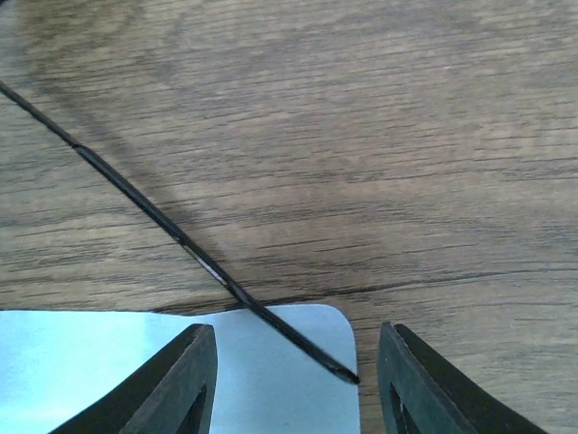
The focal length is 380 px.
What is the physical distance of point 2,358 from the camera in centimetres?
11.4

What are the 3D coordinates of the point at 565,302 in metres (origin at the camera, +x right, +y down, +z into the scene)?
(0.075, 0.023, 0.101)

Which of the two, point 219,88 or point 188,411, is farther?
point 219,88

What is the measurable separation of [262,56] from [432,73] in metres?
0.051

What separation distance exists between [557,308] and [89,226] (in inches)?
5.39

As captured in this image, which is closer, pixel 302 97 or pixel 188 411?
pixel 188 411

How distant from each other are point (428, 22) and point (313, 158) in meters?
0.054

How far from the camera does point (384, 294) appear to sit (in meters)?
0.106

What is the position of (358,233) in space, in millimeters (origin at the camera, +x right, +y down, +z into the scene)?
(20, 5, 108)

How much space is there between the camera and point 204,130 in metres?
0.116

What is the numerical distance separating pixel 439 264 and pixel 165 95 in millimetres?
97

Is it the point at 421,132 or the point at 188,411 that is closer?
the point at 188,411

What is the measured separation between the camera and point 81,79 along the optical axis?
0.397 ft

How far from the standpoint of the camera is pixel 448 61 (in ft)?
0.363

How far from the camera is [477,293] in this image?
0.104 metres

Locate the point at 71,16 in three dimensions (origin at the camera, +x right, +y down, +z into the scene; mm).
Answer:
(-72, -66, 124)

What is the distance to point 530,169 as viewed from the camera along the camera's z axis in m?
0.106

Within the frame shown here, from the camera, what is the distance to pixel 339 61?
4.48 inches

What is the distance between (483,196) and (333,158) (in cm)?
4.4

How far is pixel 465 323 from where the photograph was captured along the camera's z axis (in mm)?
103

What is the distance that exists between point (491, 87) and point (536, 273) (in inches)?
2.14
